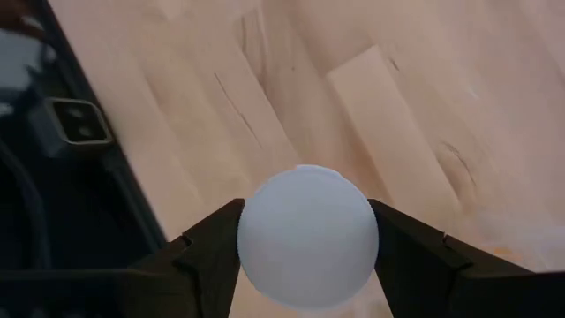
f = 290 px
depth from camera for the spot at pixel 190,87
A) 24.7 centimeters B) 17.0 centimeters C) 11.6 centimeters
A
depth from camera for the spot at pixel 50,211
A) 14.7 centimeters B) 29.1 centimeters
B
depth from camera for the spot at pixel 426,153
A) 11.3 centimeters B) 20.9 centimeters
B
depth from camera for the white cap near 307,238
A) 16.6 centimeters B) 8.9 centimeters C) 31.0 centimeters
B
depth from camera for the spot at pixel 306,152
A) 14.4 centimeters B) 57.3 centimeters C) 36.2 centimeters D) 22.8 centimeters
D
depth from camera for the spot at pixel 210,64
A) 6.9 centimeters B) 24.1 centimeters C) 15.9 centimeters D) 10.5 centimeters
B
What's nearer the camera in this picture, the spot at pixel 23,78 or the spot at pixel 428,195?
A) the spot at pixel 23,78 B) the spot at pixel 428,195
B
Any idea how far the spot at pixel 210,64 is from the white cap near 307,238?
A) 168.2 centimeters B) 19.7 centimeters C) 40.2 centimeters D) 82.2 centimeters
B
